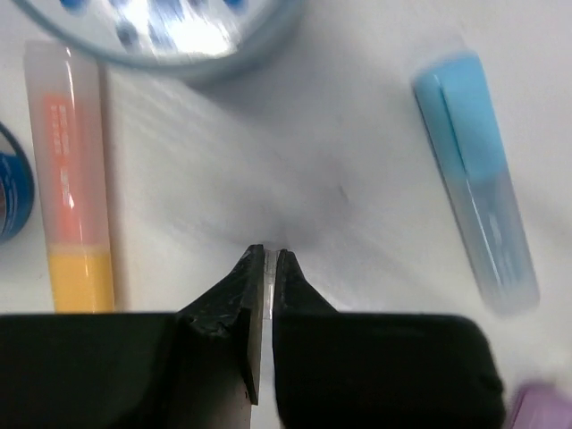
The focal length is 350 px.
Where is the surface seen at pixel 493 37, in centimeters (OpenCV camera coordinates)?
(7.9, -6.8, 13.1)

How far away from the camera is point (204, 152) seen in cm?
14.1

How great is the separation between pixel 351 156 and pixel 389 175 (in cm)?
1.8

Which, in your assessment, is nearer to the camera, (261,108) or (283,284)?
(283,284)

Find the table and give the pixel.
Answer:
[265,210]

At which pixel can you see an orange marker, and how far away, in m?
(71, 179), 0.129 m

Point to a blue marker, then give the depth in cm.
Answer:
(478, 179), 13.4 cm

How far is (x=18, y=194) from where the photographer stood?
0.134 metres

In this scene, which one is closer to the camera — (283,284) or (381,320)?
(381,320)

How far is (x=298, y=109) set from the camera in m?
0.137

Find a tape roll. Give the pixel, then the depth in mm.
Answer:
(169,26), 65 mm

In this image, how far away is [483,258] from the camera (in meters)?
0.152

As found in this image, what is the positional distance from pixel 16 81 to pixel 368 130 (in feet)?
0.443

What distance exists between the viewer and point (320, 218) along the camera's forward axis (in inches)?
6.01

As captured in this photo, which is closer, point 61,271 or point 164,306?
point 61,271

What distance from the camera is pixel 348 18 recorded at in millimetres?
127

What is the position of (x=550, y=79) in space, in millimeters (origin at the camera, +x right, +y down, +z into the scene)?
(105, -55, 137)

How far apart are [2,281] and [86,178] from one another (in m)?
0.073

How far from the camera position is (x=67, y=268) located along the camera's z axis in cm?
13.8

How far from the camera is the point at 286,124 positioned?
0.139 m

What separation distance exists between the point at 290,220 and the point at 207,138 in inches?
1.90
